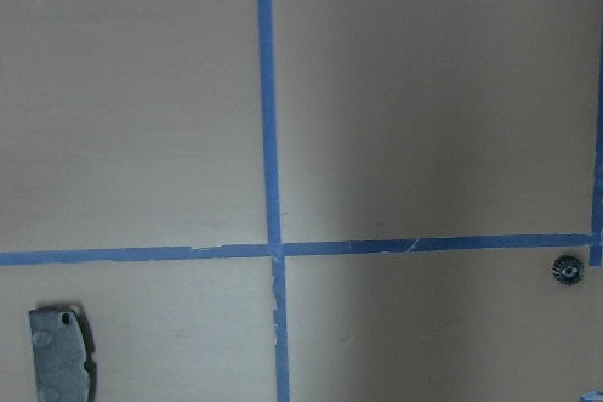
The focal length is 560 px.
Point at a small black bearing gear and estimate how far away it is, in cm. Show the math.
Location: (568, 267)
Edge pixels: (552, 270), (582, 270)
Size in pixels = 582 - 552 = 30 px
Physical size ≈ 2.2 cm
Distance from the camera = focal length × physical size / size in pixels = 560 × 2.2 / 30 = 41.1 cm
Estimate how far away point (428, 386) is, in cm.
44.7
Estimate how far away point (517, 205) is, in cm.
42.4
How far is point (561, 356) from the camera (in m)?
0.44
